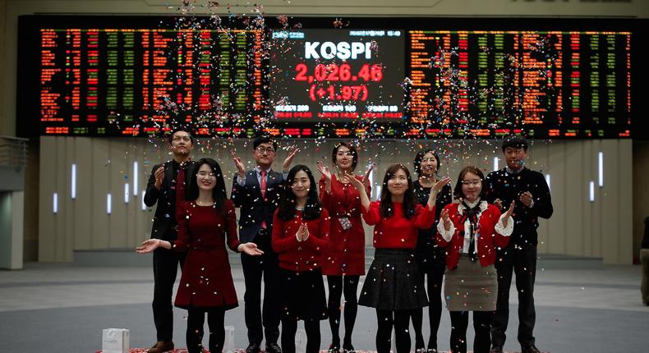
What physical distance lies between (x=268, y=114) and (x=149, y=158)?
334 cm

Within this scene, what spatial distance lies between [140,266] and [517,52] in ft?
27.3

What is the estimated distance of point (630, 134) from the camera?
14.0 meters

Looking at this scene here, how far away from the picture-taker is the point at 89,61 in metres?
13.8

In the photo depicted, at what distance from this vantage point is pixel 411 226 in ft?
17.1

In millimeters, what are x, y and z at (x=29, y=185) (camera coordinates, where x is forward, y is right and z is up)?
(15734, -6313, -203)

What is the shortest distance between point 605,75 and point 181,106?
793cm

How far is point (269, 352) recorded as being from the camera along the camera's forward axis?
564 cm

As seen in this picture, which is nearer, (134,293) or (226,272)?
(226,272)

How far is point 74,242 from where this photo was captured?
1495 cm

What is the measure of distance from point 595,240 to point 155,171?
11447 mm

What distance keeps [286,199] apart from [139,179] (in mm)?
10564

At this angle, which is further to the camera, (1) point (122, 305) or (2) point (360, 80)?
(2) point (360, 80)

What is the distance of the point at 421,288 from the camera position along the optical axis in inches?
204

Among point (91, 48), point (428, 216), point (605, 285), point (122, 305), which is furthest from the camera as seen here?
point (91, 48)

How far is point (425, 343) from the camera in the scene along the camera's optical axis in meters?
6.45

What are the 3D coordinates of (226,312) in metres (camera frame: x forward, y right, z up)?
(8.52, -1.14, -1.58)

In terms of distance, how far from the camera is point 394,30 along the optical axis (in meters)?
13.5

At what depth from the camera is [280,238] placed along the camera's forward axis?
5305 millimetres

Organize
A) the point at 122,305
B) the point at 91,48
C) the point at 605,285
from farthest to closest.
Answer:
the point at 91,48
the point at 605,285
the point at 122,305

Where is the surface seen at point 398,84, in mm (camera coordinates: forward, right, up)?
(13273, 1330, 1656)

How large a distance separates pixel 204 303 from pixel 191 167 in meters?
0.98

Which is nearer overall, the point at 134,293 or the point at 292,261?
the point at 292,261
